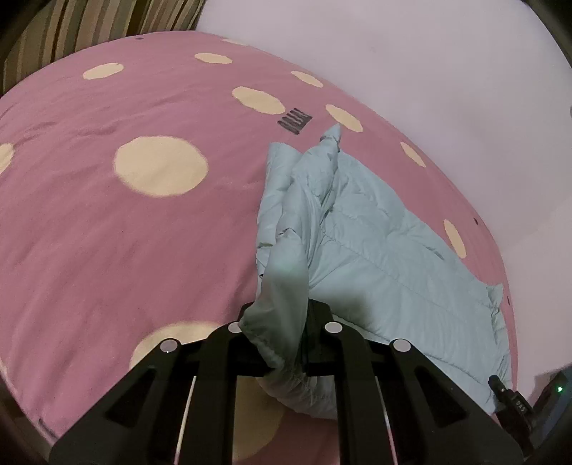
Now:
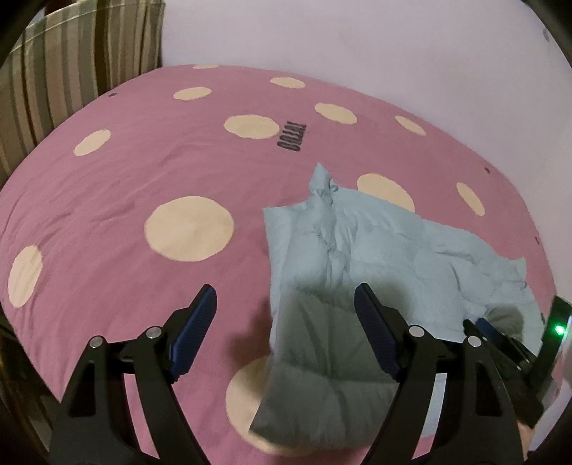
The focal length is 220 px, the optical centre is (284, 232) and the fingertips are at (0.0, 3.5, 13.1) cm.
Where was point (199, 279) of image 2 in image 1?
[146, 216]
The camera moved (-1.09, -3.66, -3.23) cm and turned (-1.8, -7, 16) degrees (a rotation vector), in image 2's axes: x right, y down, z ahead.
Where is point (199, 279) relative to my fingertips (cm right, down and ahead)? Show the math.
In image 1: (146, 216)
Lens distortion: significant, but it mostly cancels in the depth
Corrected for the turn = (146, 216) rotated by (1.8, 7, -16) degrees = (181, 243)
Shift in y = 243 - 279 = -36 px
Pixels from centre = 243 - 232 = 11 px
Depth = (focal length * move down - pixels from centre * move ahead) / shift = (220 * (-3.66) - 11 * (-3.23)) / (-36) = (-805.2 - (-35.53)) / (-36) = -769.67 / (-36) = 21.4 cm
Right of the camera ~ -8.9 cm
Down from the camera ~ 4.9 cm
From the fingertips = (right, down, depth) - fingertips = (-8.9, 4.9, 21.4) - (0.0, 3.5, 13.1) = (-8.9, 1.4, 8.3) cm
Is that point where the fingertips would close? no
